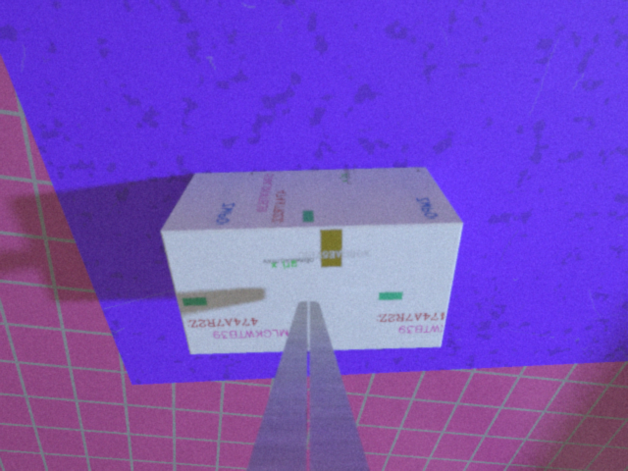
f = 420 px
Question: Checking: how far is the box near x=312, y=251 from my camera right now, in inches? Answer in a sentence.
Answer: The camera sees the box near x=312, y=251 at a depth of 6.1in.

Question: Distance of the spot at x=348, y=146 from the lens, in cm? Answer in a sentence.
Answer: The z-distance from the camera to the spot at x=348, y=146 is 19.4cm.

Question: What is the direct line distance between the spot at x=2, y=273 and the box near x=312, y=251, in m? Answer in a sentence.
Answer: Between the spot at x=2, y=273 and the box near x=312, y=251, the distance is 0.183m.

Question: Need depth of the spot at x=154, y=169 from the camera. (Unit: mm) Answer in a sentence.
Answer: From the lens, the spot at x=154, y=169 is about 198mm away.

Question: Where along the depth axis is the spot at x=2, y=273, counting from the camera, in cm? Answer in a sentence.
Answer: The range from the camera to the spot at x=2, y=273 is 22.6cm.

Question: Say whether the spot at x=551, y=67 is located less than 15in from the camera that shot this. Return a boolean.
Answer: True

